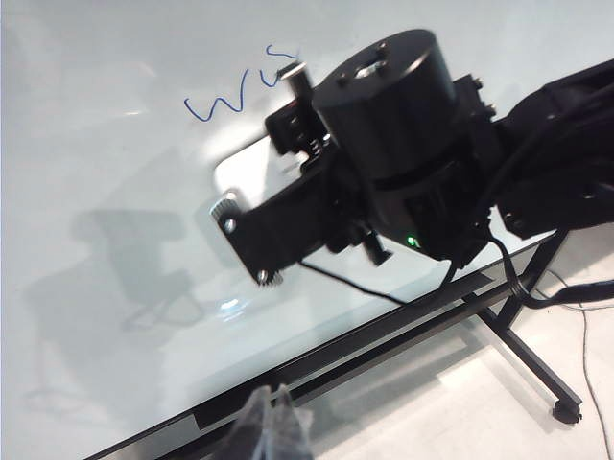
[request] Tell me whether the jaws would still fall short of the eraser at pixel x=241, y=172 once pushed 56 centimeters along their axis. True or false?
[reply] false
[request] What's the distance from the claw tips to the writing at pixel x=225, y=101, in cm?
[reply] 30.1
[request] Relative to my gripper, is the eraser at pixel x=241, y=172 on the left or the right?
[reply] left
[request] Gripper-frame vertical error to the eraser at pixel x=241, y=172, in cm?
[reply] 6.8 down
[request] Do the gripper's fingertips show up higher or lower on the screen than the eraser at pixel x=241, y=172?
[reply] lower
